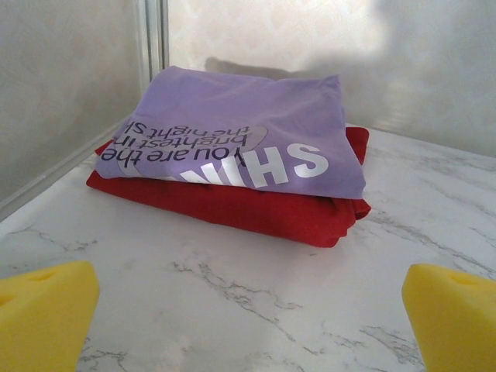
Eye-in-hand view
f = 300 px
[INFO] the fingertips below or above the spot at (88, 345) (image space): above
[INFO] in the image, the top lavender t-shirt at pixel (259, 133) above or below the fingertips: above
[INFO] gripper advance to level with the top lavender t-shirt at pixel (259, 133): 17.1 cm
